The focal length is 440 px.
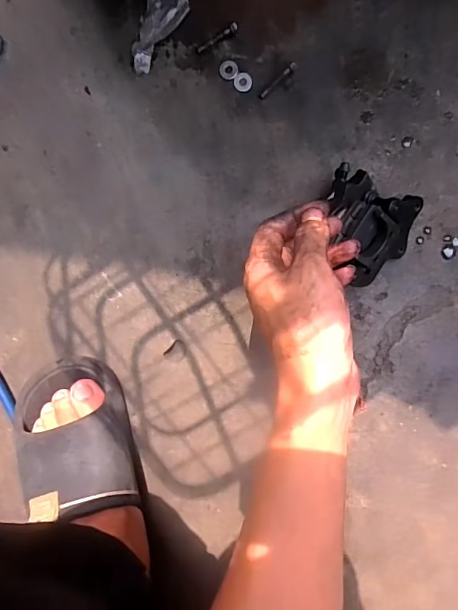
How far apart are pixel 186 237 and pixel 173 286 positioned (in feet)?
0.17

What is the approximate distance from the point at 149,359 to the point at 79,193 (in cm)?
18.6

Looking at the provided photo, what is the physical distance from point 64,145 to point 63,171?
26mm

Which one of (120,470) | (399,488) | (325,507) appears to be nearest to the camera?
(325,507)

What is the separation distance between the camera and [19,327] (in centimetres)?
46.4

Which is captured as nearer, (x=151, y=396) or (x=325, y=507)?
(x=325, y=507)

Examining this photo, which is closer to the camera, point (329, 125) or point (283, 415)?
point (283, 415)

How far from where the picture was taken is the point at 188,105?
0.44 metres

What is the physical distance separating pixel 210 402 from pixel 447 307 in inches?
10.16

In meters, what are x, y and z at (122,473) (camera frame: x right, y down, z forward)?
(-0.098, 0.155, 0.408)

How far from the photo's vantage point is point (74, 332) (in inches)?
18.13

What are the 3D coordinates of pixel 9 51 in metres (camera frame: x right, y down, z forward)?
(-0.225, -0.261, 0.446)

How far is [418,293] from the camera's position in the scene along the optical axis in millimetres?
444

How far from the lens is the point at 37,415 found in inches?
17.23

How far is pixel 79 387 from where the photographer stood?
0.43m

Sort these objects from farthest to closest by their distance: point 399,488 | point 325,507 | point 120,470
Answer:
point 399,488 → point 120,470 → point 325,507

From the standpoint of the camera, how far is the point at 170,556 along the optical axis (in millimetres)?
448

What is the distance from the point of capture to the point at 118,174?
0.45 meters

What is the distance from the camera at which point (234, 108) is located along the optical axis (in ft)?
1.45

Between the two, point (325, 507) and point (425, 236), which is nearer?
point (325, 507)

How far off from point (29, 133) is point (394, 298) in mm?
410

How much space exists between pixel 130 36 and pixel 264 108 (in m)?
0.15

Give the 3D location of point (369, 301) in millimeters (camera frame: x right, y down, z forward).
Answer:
(143, -4, 446)
